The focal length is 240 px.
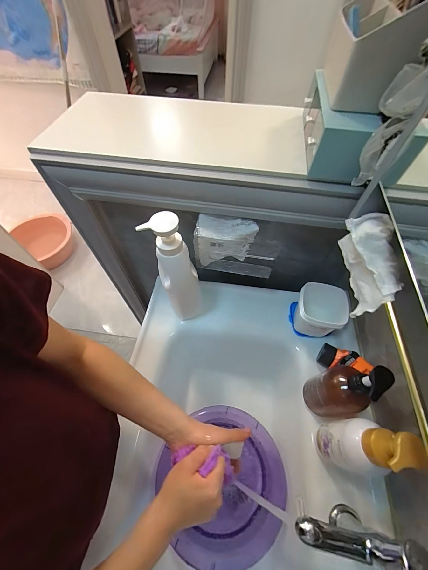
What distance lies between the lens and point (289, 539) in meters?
0.425

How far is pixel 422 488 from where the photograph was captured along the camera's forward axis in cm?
35.1

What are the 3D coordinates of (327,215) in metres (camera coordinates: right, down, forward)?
(0.211, -0.129, 0.439)

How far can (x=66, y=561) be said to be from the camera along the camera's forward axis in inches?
9.66

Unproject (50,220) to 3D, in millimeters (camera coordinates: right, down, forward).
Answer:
(-1150, -454, 1659)

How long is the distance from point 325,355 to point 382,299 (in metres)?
0.256

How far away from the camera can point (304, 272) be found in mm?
650

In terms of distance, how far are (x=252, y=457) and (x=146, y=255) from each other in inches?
22.41

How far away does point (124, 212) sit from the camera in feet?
1.708

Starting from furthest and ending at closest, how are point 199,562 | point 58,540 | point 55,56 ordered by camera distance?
point 55,56, point 199,562, point 58,540

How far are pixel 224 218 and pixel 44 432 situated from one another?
1.360ft

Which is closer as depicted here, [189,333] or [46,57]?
[189,333]

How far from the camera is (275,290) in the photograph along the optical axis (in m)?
0.626

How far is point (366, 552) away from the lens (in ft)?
0.987

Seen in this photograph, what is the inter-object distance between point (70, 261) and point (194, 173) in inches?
64.06

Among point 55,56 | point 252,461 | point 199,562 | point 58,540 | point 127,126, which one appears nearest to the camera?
point 58,540

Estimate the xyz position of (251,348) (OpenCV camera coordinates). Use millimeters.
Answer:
(95, 162, 605)

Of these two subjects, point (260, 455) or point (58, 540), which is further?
point (260, 455)

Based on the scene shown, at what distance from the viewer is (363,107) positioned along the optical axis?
35.8 centimetres

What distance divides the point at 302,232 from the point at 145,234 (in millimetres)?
375

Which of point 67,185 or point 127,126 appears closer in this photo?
point 67,185

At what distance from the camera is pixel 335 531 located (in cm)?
31.4

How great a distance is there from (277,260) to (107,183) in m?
0.431
